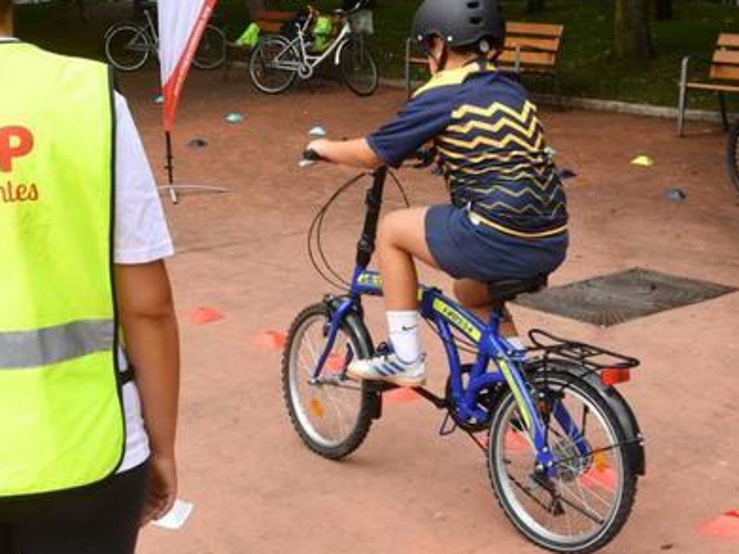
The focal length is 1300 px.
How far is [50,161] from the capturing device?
1887 mm

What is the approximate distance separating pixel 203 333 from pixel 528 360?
2.79m

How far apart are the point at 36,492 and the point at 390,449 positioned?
3216mm

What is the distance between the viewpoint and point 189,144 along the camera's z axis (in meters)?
12.2

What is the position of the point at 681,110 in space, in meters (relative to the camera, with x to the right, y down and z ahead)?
(2.87, -1.53, 11.86)

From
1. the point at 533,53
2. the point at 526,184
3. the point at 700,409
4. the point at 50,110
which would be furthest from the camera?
the point at 533,53

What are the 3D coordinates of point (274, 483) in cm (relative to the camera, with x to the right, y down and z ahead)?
(-35, 76, 481)

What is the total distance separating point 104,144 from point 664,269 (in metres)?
6.14

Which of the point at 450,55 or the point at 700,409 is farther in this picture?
the point at 700,409

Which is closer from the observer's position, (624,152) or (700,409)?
(700,409)

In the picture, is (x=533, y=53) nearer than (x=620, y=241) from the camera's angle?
No

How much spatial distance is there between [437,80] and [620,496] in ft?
4.62

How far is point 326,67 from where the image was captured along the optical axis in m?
16.1

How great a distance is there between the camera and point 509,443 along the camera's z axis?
169 inches

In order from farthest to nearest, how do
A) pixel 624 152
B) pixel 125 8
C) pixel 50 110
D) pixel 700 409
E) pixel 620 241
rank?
1. pixel 125 8
2. pixel 624 152
3. pixel 620 241
4. pixel 700 409
5. pixel 50 110

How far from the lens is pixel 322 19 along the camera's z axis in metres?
15.5

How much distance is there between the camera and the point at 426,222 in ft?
13.7

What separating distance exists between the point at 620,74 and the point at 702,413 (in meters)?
9.81

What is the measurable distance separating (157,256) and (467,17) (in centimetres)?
225

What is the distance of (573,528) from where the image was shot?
426cm

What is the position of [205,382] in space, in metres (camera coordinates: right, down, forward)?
(-0.74, 0.48, 5.88)

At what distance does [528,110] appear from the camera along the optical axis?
4049 mm

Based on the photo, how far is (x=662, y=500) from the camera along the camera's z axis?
4.59 meters
